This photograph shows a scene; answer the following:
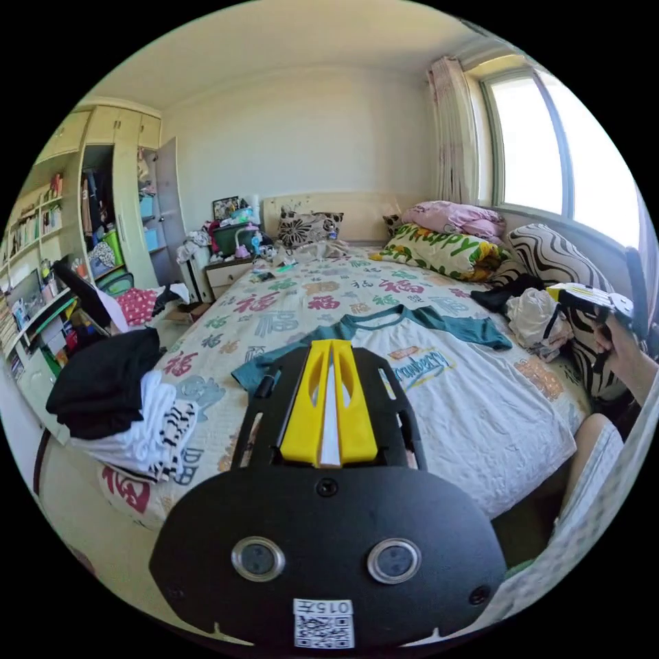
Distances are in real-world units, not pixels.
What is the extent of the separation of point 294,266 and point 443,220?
1106mm

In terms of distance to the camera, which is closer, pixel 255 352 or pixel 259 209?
pixel 255 352

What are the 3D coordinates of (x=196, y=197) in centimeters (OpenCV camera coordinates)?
(-158.8, -163.1, 156.8)

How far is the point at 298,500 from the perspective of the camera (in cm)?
4.2

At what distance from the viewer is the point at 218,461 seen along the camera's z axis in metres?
0.259

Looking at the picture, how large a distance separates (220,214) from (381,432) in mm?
2531

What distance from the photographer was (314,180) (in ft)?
5.560

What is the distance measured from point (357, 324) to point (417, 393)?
0.298 metres

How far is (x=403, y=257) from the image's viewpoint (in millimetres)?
1270

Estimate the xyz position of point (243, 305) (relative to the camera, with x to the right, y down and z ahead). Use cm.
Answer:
(-39.7, -13.7, 80.9)

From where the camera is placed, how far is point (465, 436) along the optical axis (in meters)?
0.270

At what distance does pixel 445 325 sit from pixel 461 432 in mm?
352

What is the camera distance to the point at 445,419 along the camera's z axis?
0.306 meters

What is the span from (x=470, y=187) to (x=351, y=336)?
178.8 centimetres

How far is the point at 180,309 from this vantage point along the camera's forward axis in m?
1.675

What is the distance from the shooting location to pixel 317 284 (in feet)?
3.121

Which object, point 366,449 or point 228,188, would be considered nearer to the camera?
point 366,449

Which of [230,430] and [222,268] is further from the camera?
[222,268]

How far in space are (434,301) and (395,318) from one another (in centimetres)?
26.1

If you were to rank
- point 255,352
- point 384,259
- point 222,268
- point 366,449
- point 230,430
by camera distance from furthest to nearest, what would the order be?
point 222,268 → point 384,259 → point 255,352 → point 230,430 → point 366,449

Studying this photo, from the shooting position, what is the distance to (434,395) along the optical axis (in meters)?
0.356

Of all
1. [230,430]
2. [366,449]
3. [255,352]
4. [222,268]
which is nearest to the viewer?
[366,449]

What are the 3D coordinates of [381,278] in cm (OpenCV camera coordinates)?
(26.5, -30.9, 98.4)
